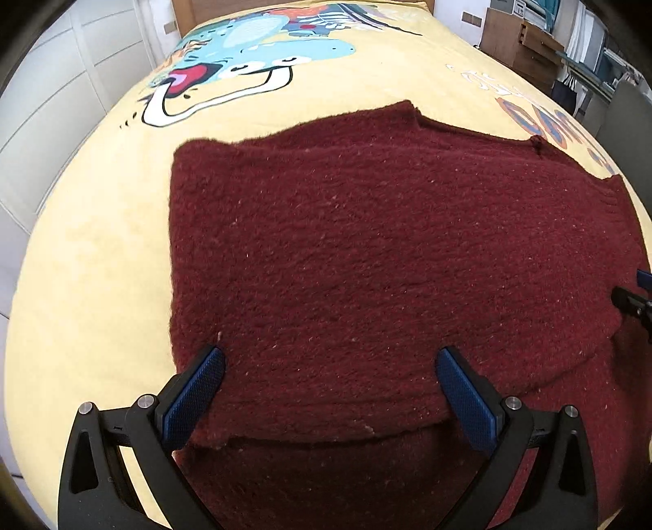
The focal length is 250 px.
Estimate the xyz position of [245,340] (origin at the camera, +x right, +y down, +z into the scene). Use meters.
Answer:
(-0.036, 0.028, 0.102)

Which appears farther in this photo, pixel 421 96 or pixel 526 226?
pixel 421 96

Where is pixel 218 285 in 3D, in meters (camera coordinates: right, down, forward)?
(-0.050, 0.005, 0.107)

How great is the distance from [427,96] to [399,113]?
0.386 feet

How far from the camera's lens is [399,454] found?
83mm

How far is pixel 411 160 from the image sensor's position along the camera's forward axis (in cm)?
13.5

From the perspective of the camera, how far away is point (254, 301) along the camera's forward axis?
10.7 centimetres

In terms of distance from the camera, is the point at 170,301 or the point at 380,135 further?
the point at 380,135

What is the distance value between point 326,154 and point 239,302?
0.313 feet

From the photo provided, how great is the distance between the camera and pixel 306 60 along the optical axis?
0.294m

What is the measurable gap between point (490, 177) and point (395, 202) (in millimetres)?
82

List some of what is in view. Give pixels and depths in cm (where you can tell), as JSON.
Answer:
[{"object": "yellow bedspread", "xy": [102, 253]}, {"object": "dark red sweater", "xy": [366, 253], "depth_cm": 11.5}]

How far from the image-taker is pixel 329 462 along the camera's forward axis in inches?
3.26

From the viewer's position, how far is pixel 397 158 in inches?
5.33

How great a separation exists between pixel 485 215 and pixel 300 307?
117mm

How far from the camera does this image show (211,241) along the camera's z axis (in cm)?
11.2

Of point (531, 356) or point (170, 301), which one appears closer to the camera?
point (531, 356)

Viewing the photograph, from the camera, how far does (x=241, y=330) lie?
10.3 cm
